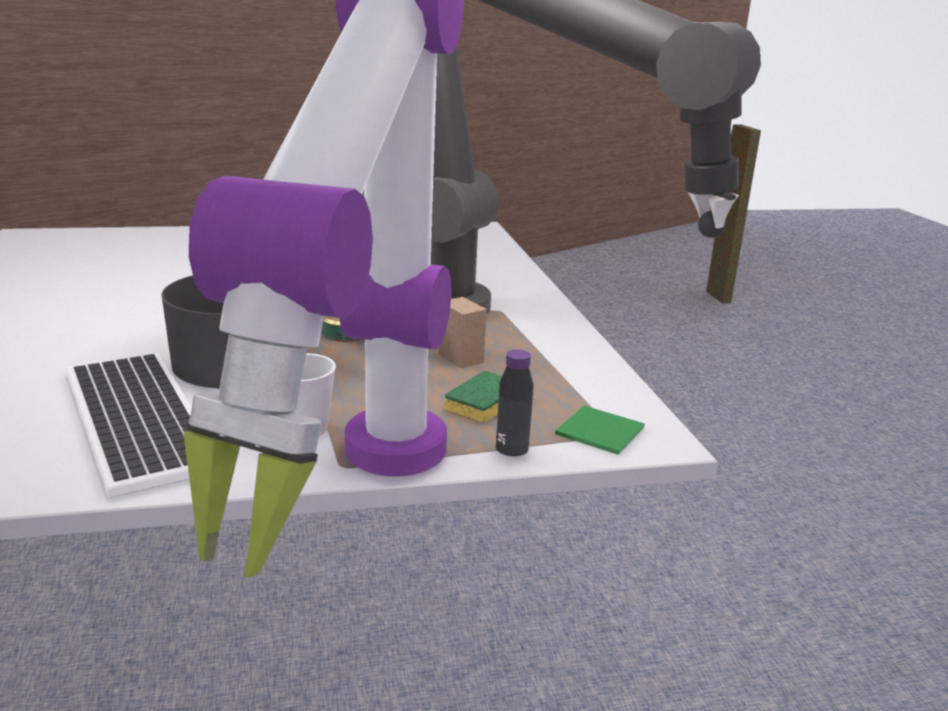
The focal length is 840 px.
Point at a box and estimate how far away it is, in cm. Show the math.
Position in the image: (464, 333)
Endpoints: (460, 367), (464, 298)
Size in pixels = √((464 - 460)² + (367 - 298)²) = 69 px
True size ≈ 10.7 cm
Distance from the camera = focal length · true size / size in pixels = 840 · 10.7 / 69 = 130.3 cm
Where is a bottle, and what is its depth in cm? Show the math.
Position in the image: (515, 405)
Endpoints: (511, 456), (519, 349)
Size in pixels = √((519 - 511)² + (456 - 349)²) = 107 px
True size ≈ 13.7 cm
Distance from the camera = focal length · true size / size in pixels = 840 · 13.7 / 107 = 107.6 cm
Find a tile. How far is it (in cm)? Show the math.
Position in the image: (600, 429)
Endpoints: (568, 418), (632, 439)
Size in pixels = √((632 - 568)² + (439 - 418)²) = 67 px
True size ≈ 9.1 cm
Distance from the camera = focal length · true size / size in pixels = 840 · 9.1 / 67 = 114.1 cm
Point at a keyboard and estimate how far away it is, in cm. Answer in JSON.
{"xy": [133, 421], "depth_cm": 106.4}
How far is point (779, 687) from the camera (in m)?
1.92
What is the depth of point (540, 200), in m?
4.83
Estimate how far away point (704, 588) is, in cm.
222.7
